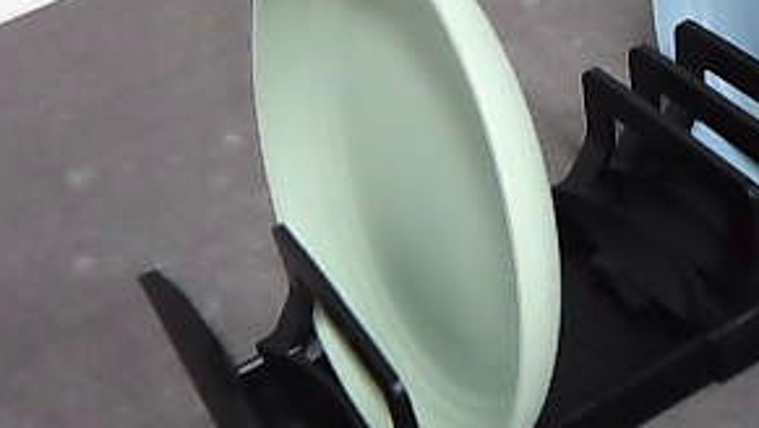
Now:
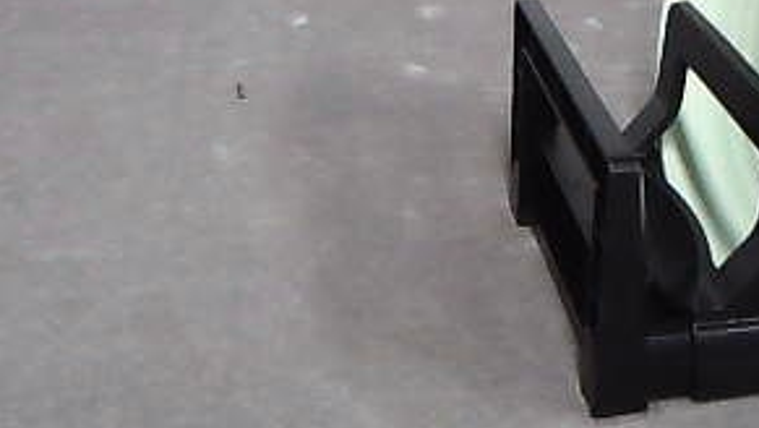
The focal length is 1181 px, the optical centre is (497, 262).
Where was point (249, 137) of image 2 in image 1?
out of view
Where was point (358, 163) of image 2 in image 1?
[62, 407]
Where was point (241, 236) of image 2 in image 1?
out of view
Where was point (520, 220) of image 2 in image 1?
out of view
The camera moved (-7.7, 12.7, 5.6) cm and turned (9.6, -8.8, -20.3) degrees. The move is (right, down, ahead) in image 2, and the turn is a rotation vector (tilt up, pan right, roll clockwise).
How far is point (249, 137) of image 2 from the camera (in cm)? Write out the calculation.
Match in image 1: out of view, so can't triangulate
Estimated depth ~ 46.6 cm
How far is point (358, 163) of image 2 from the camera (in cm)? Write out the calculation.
Match in image 1: (62, 407)
Lens distortion: small
With the camera's turn undone = (62, 407) rotated by (-9.6, 8.8, 20.3) degrees = (191, 471)
Parallax in y = 471 - 163 = 308 px
Pixels from centre = 471 - 262 = 209 px
Depth = (focal length * move down - pixels from centre * move ahead) / parallax = (1181 * 12.7 - 209 * 5.6) / 308 = (14998.7 - 1170.4) / 308 = 13828.3 / 308 = 44.9 cm
